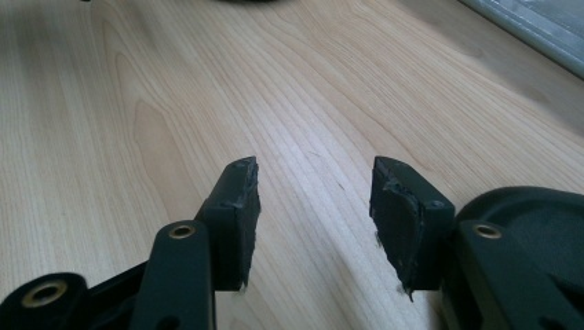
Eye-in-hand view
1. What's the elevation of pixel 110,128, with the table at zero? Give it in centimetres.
0.0 cm
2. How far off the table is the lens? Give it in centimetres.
15.5 cm
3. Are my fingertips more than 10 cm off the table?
no
